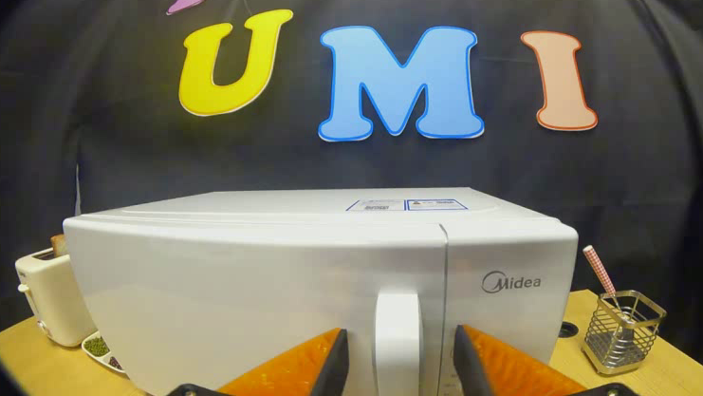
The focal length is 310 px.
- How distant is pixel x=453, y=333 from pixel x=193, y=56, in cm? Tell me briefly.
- The estimated distance from pixel x=453, y=333 to pixel x=193, y=56 is 88.2 cm.
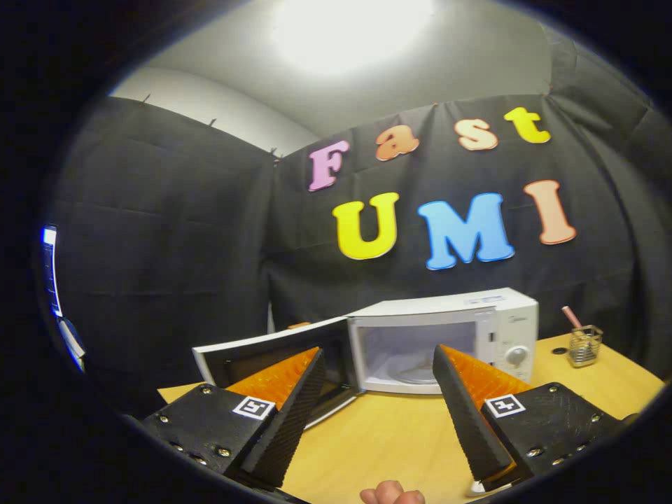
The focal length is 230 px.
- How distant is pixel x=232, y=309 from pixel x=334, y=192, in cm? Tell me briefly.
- The estimated distance from pixel x=232, y=309 to pixel x=334, y=192 is 83.1 cm.
